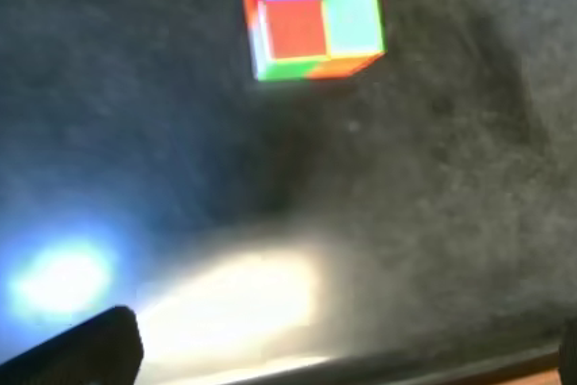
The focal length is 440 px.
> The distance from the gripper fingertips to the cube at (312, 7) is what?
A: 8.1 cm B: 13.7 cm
B
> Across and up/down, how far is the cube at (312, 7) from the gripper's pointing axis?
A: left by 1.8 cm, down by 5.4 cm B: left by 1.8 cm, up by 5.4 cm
B
